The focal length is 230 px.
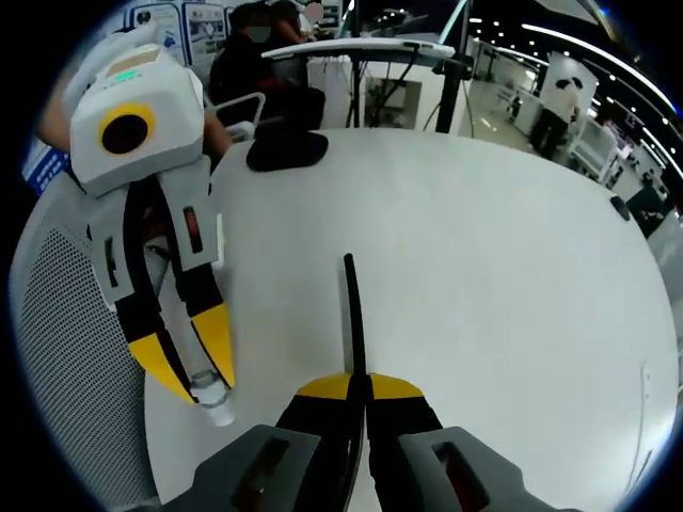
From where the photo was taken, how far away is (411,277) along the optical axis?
0.158 m

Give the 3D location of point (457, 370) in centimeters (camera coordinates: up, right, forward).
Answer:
(-6.7, 6.7, 12.1)

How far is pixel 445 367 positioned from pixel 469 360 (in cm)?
1.8

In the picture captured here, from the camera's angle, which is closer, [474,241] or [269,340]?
[269,340]

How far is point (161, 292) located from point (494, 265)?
11.47 inches

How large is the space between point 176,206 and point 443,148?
31.5cm

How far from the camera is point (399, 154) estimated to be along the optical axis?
9.93 inches

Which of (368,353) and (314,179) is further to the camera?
(314,179)

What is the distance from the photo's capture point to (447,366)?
0.123m

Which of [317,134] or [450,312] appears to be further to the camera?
[317,134]

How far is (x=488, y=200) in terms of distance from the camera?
0.692ft

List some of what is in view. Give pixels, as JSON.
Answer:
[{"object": "black cable", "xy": [355, 309]}]

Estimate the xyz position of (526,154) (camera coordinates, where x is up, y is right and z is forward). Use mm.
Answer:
(221, 347, 307)

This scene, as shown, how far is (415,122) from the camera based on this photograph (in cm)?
141.8

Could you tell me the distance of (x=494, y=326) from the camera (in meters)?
0.135

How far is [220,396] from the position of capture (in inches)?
3.77

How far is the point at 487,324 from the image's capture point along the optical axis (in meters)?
0.136

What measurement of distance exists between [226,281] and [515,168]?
410mm
